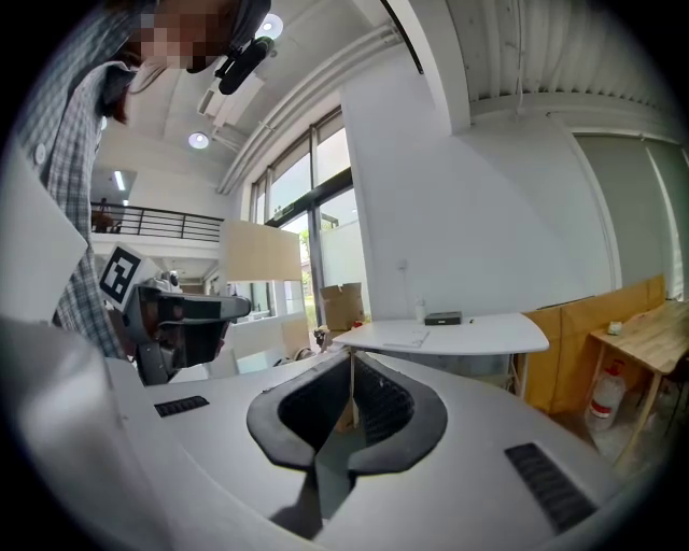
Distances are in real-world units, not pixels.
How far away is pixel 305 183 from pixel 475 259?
116.59 inches

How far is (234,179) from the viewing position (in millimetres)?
3872

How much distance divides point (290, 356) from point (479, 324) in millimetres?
1873

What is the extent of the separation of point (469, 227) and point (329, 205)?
1.969m

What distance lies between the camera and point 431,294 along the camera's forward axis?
4.166 ft

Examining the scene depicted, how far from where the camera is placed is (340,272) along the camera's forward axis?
221.5 centimetres

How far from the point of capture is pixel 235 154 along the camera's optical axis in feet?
11.738

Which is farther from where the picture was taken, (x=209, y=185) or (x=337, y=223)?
(x=209, y=185)

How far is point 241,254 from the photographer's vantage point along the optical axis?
146.2 cm

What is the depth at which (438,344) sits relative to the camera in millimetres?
665

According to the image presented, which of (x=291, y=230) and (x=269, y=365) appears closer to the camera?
(x=269, y=365)

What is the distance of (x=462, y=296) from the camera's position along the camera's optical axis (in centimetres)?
112.5

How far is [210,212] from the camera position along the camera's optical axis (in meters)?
3.873

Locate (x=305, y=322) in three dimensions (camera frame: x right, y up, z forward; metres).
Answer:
(-0.600, -0.632, 2.036)

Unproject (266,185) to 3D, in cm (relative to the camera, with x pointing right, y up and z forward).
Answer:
(-214.9, 225.1, 355.9)

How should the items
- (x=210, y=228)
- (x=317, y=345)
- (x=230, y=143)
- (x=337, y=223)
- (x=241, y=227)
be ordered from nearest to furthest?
(x=241, y=227), (x=317, y=345), (x=337, y=223), (x=230, y=143), (x=210, y=228)

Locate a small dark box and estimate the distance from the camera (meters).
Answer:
(441, 319), 0.946 meters

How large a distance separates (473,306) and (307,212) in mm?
2552
